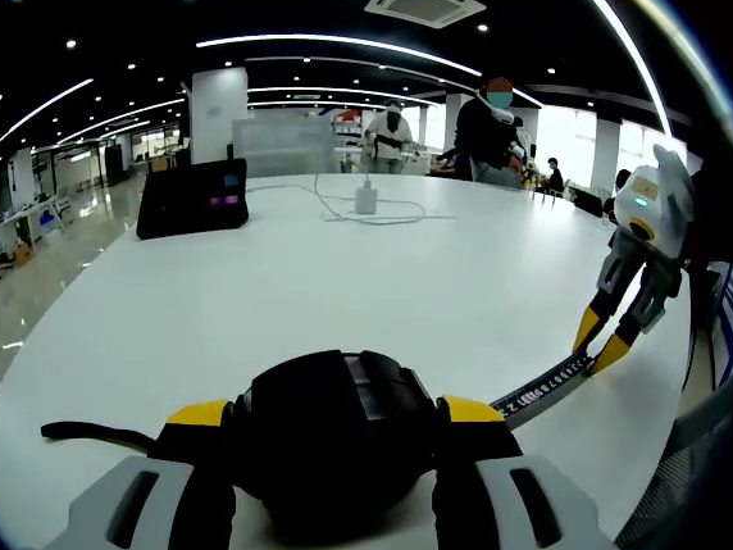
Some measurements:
Relative to the camera, is the surface at (417, 95) farther off than the surface at (299, 328)?
[A] Yes
[B] No
A
How far off is the surface at (432, 107) from whoever took this picture?
[A] 8873 millimeters
[B] 1827 millimeters
[C] 3094 millimeters
[D] 5240 millimeters
D
Depth comparison between the surface at (536, 240) and the surface at (142, 391): which is farther?
[A] the surface at (536, 240)
[B] the surface at (142, 391)
A
